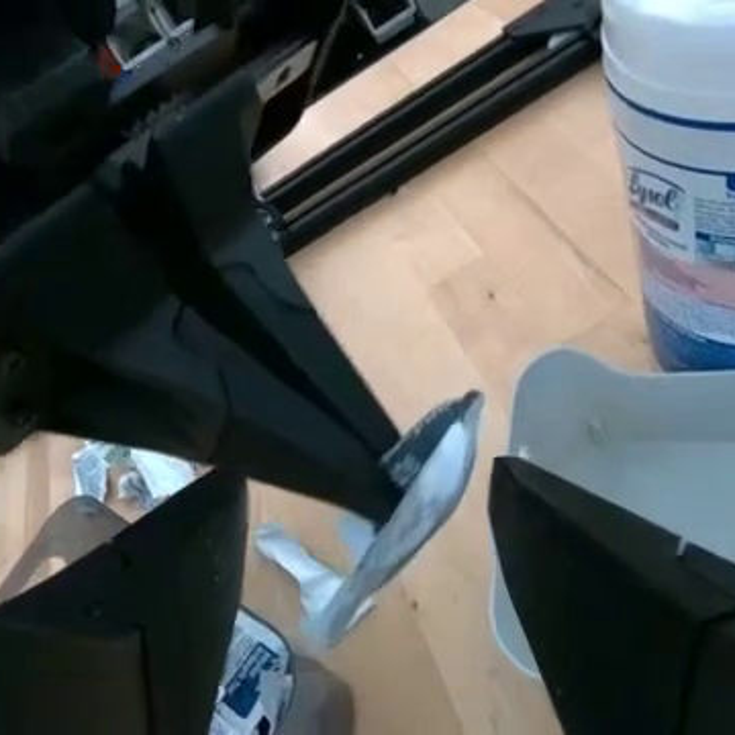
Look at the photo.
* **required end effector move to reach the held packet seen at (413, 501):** right by 0.8 cm, down by 0.3 cm and back by 0.0 cm
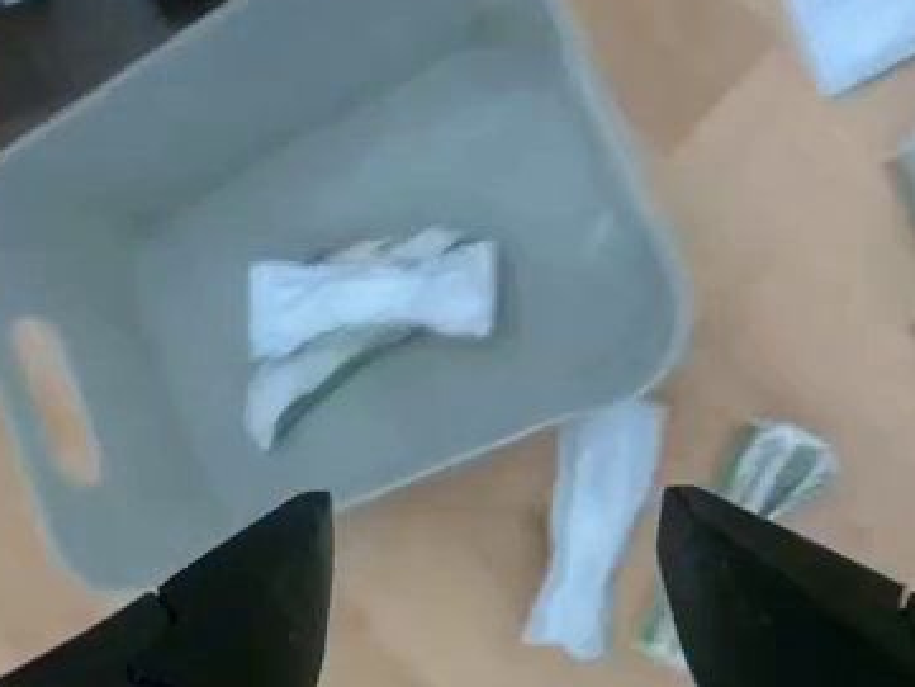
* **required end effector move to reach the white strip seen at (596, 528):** right by 4.9 cm, down by 8.4 cm and forward by 13.9 cm
